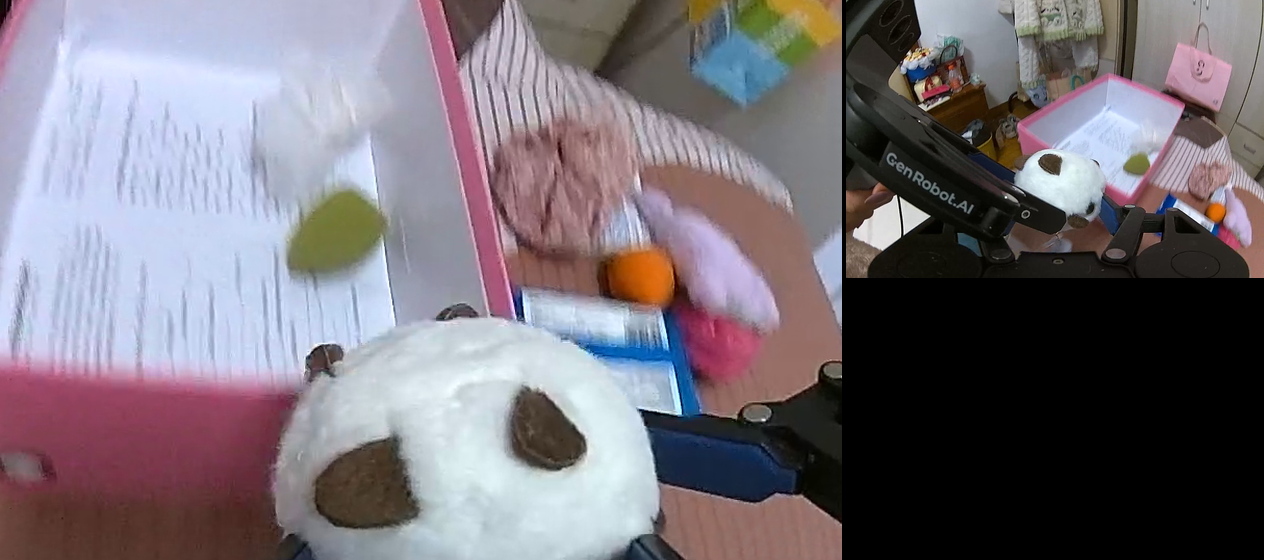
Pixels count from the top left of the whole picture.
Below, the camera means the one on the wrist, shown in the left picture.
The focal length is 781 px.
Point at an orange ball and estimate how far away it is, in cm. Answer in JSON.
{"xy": [641, 276], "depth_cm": 44.1}
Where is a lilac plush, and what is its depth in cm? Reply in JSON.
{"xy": [711, 259], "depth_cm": 44.0}
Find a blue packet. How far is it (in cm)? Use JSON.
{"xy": [608, 331], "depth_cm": 42.2}
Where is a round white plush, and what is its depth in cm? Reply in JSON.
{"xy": [462, 477], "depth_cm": 14.4}
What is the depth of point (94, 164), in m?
0.363
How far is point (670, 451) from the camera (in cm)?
19.0
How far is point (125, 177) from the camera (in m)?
0.367
